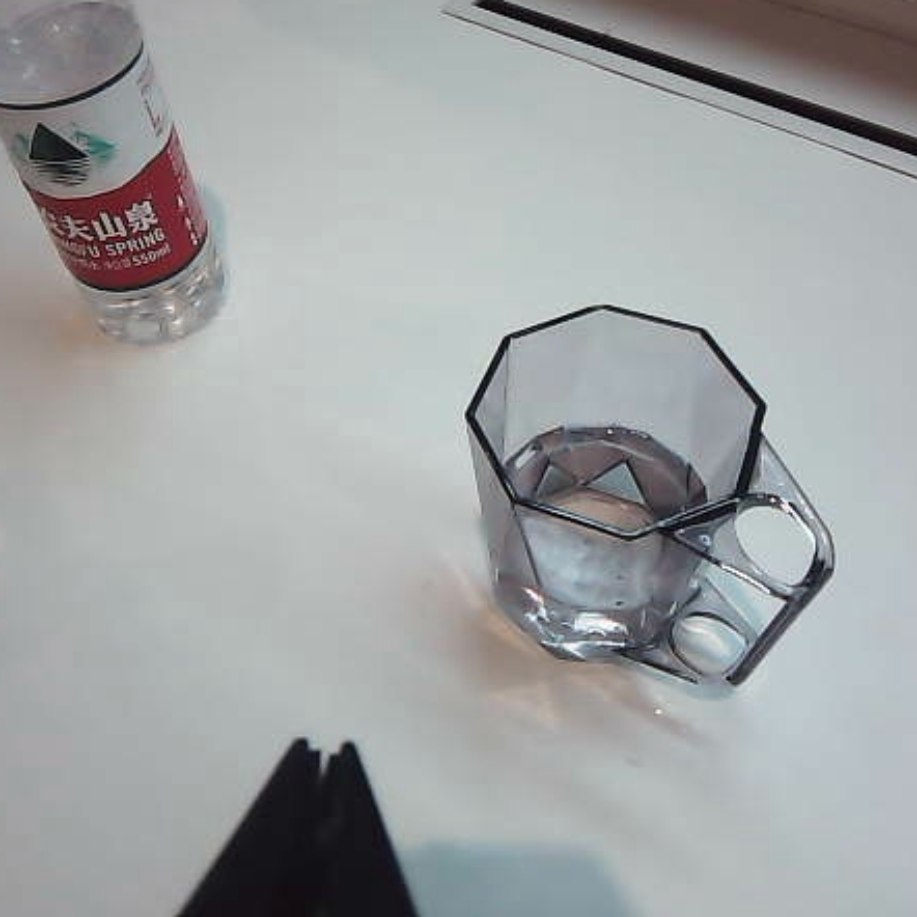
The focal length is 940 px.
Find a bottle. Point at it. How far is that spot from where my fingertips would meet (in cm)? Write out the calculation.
Where the fingertips would meet: at (328, 783), depth: about 9.6 cm
Bottle: at (34, 3), depth: about 29.9 cm
Ahead = object depth - fingertip depth = 29.9 - 9.6 = 20.3 cm
Right of the fingertips: about -11.2 cm
Down from the fingertips: about -16.7 cm
Total distance = sqrt(ahead^2 + right^2 + down^2) = sqrt(20.3^2 + (-11.2)^2 + (-16.7)^2) = 28.6 cm
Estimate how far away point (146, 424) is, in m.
0.40
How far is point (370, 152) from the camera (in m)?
0.50
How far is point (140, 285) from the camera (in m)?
0.40
